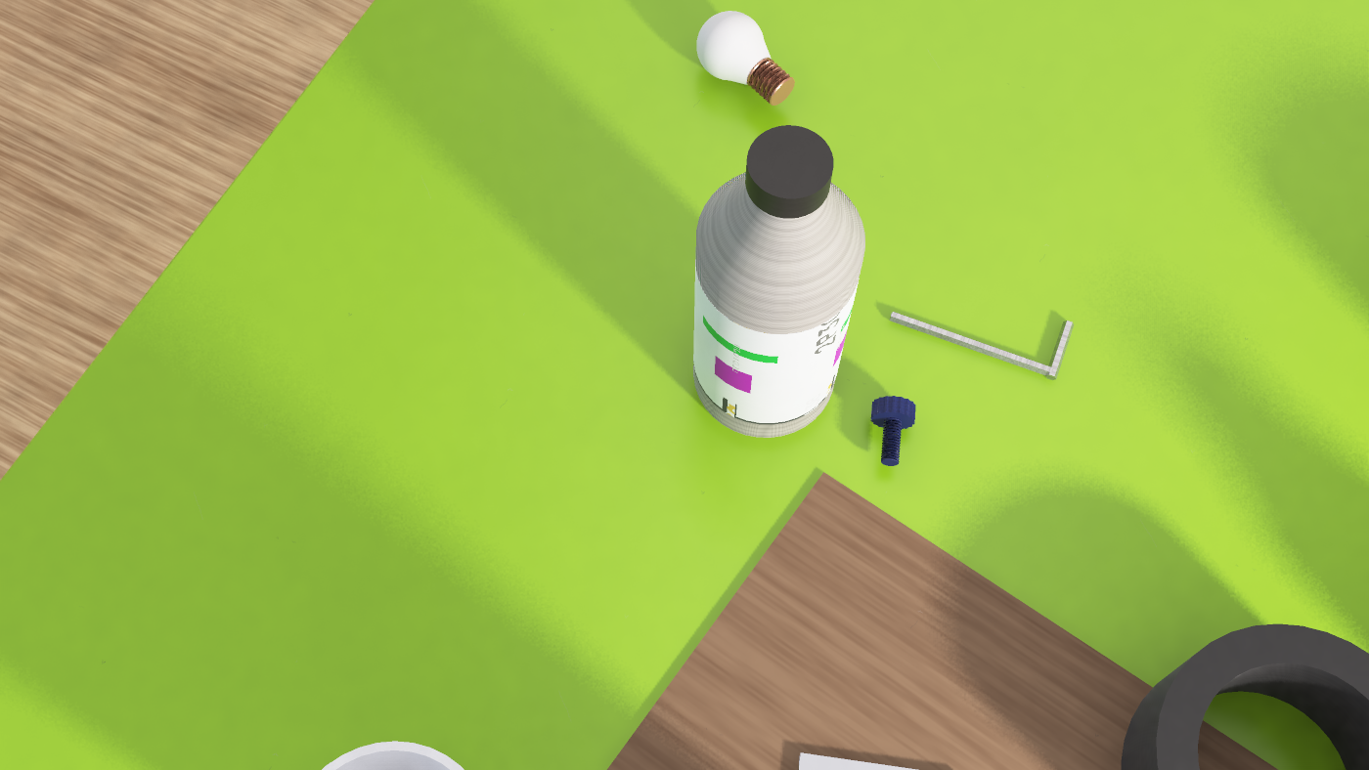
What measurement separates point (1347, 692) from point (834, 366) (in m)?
0.23

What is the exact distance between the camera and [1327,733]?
59.4 cm

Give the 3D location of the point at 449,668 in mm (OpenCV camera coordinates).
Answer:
(-97, 117, 608)

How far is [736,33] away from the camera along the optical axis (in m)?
0.70

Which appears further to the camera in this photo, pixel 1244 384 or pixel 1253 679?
pixel 1244 384

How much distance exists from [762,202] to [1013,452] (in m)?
0.20

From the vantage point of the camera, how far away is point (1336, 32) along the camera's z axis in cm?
74.4

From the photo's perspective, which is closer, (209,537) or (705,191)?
(209,537)

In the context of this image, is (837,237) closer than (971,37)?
Yes

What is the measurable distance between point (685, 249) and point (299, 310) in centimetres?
18.0

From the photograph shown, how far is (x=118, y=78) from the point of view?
73.26 inches

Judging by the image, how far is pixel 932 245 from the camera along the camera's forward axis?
692 mm

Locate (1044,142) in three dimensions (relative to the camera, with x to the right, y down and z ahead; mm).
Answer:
(175, -118, 716)

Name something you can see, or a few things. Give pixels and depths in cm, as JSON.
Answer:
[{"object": "bolt", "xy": [892, 422], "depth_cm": 64.1}, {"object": "bulb", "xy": [741, 56], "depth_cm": 70.4}]

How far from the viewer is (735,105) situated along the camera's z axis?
724 millimetres

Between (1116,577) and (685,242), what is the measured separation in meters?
0.24

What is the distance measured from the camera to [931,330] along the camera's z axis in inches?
26.33

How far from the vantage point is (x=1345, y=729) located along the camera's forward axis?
0.58 meters
